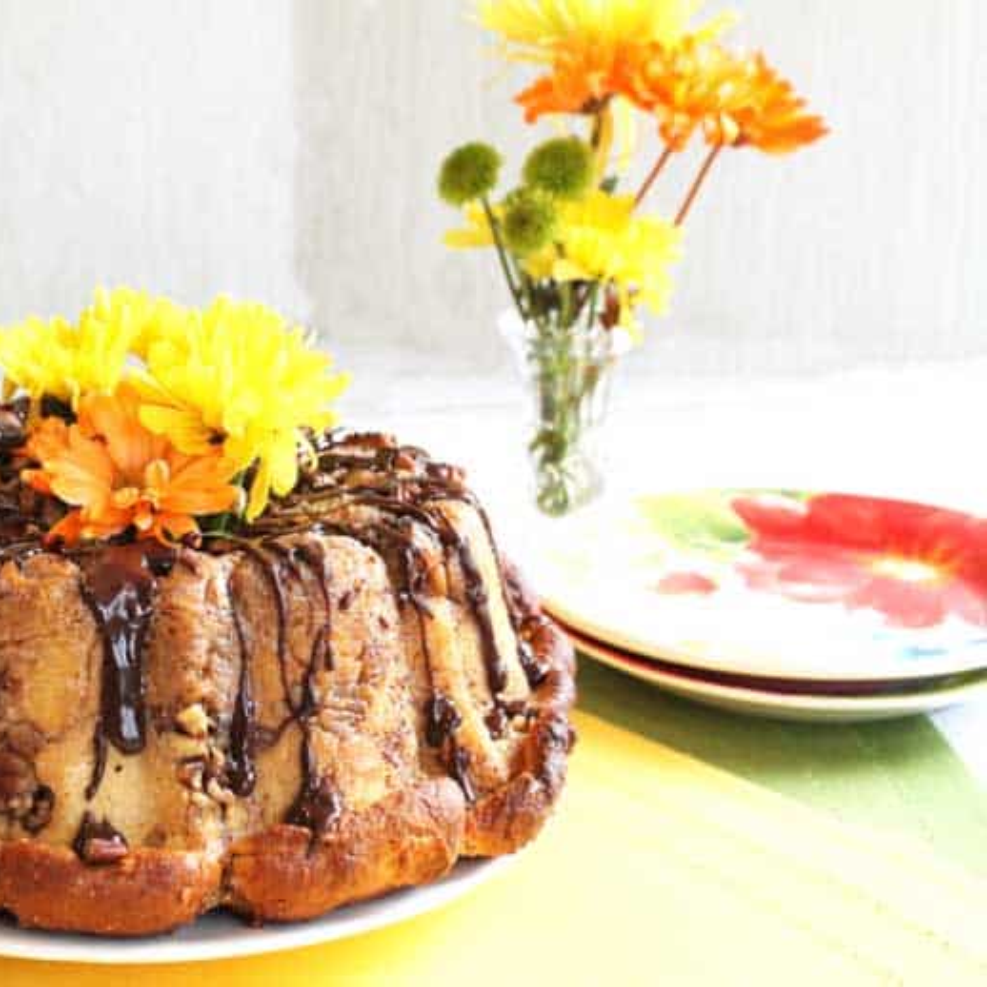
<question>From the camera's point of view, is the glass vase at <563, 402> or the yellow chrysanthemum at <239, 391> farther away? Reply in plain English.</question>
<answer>The glass vase.</answer>
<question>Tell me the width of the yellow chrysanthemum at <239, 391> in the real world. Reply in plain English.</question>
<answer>Looks like 6.2 cm.</answer>
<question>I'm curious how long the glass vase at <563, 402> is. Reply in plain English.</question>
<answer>8.4 cm or so.</answer>
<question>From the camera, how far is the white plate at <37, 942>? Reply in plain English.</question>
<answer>That's 83.3 cm.</answer>
